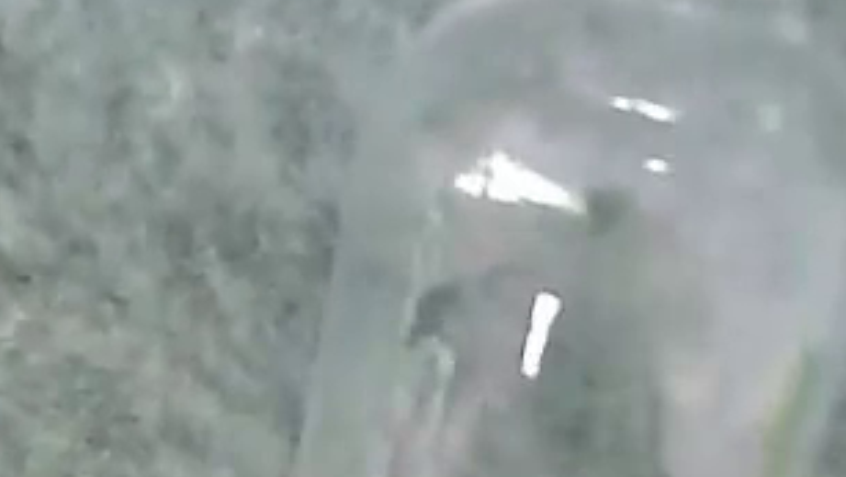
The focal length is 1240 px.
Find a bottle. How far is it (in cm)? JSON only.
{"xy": [607, 255], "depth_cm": 12.1}
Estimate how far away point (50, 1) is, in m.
0.11
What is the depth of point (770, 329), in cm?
12.5
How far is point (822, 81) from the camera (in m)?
0.12
